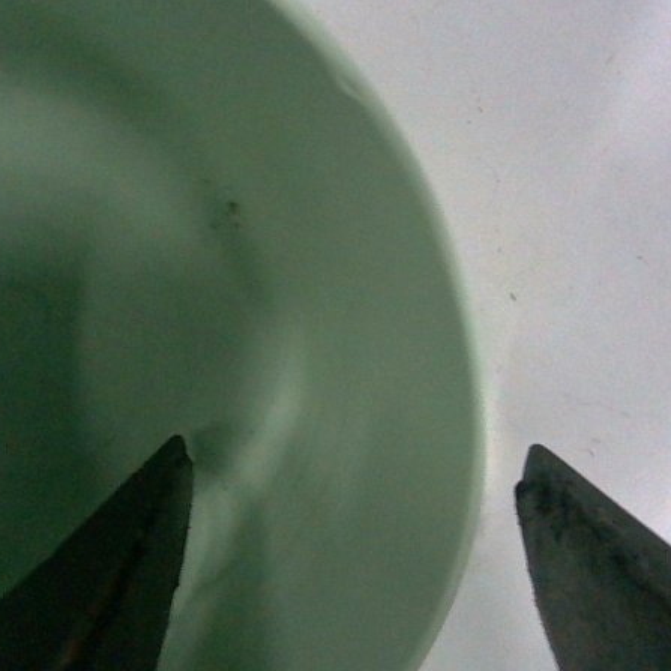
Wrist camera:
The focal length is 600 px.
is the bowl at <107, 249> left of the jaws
yes
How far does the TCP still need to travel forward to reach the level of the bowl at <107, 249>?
approx. 2.0 cm
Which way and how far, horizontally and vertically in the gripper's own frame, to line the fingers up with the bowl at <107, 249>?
left: 4.3 cm, up: 2.9 cm
